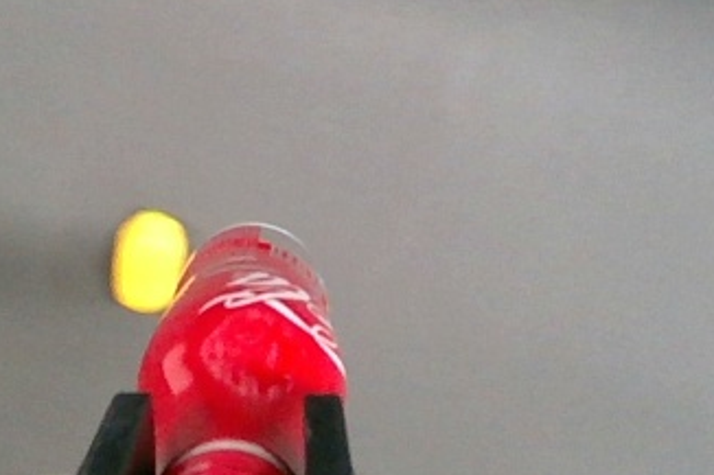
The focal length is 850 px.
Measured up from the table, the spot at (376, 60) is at 0 in.
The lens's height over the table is 26 in.
